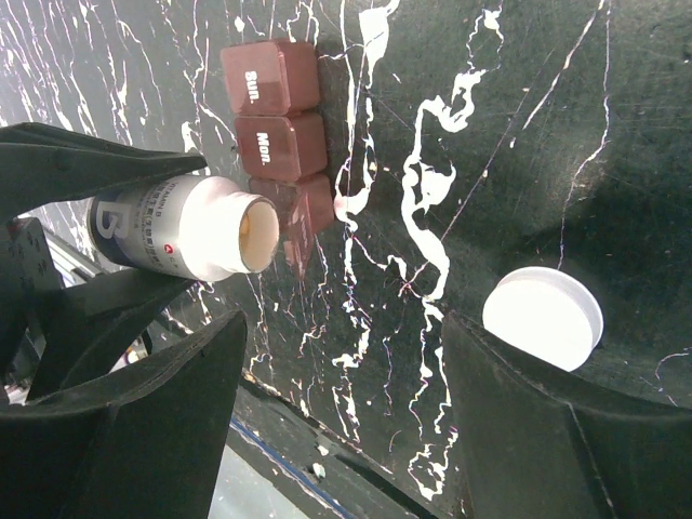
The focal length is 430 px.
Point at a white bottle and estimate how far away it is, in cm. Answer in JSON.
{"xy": [188, 226], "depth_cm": 18.2}
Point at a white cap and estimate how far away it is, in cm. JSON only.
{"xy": [539, 308], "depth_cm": 14.8}
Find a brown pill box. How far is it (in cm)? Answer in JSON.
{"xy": [270, 75], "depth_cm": 17.0}
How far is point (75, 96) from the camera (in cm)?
35.9
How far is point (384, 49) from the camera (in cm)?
15.9
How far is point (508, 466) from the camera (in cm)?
8.8
